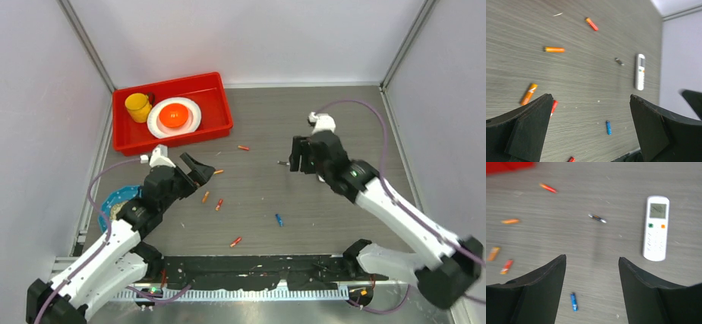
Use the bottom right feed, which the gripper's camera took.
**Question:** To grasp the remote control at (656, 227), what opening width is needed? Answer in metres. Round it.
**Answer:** 0.05

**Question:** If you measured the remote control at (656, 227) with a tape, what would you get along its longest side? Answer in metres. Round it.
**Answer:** 0.15

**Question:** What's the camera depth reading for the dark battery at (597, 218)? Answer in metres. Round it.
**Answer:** 0.32

